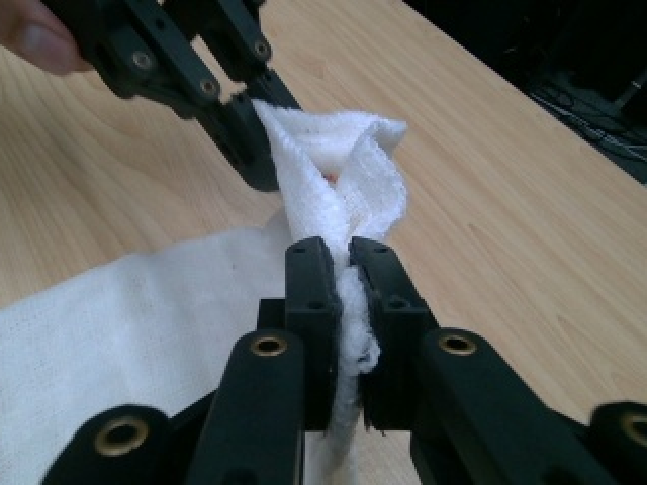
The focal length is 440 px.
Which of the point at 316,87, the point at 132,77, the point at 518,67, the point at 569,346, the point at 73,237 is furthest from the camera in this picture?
the point at 518,67

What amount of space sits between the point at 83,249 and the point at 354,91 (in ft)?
0.791

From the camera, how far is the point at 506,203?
0.317 meters

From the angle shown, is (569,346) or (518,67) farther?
(518,67)

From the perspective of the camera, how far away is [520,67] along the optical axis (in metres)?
1.724

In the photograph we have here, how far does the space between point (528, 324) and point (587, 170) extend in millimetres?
180

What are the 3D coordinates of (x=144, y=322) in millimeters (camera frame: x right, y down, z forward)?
(-85, 38, 202)

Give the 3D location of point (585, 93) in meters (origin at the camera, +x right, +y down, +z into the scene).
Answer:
(1.074, -0.612, 1.856)

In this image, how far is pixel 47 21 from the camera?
0.421ft

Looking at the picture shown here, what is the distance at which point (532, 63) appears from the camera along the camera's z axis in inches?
67.07

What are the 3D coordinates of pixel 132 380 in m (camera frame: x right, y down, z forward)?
(-0.083, 0.060, 0.186)

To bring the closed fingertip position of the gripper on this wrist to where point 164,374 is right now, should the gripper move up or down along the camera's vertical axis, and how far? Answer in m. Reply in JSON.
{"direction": "down", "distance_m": 0.050}

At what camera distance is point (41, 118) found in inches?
10.40

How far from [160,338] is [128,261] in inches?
1.84

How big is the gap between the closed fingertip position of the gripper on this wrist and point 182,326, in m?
0.121

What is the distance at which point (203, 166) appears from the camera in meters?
0.271

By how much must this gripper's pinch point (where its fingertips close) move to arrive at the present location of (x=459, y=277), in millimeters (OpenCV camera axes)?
(78, 12, 152)

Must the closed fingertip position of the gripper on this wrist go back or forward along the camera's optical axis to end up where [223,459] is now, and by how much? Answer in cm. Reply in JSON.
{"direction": "back", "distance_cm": 6.5}

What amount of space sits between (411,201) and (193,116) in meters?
0.175

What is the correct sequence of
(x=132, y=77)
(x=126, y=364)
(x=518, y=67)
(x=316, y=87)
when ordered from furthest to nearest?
(x=518, y=67), (x=316, y=87), (x=126, y=364), (x=132, y=77)

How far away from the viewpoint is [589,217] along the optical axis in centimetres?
32.9

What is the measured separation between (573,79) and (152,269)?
84.28 inches

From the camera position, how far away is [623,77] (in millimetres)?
1788

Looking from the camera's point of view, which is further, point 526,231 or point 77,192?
point 526,231

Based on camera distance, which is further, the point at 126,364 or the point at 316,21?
the point at 316,21

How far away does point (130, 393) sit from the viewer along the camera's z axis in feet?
0.599

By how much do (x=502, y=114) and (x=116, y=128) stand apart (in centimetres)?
31.4
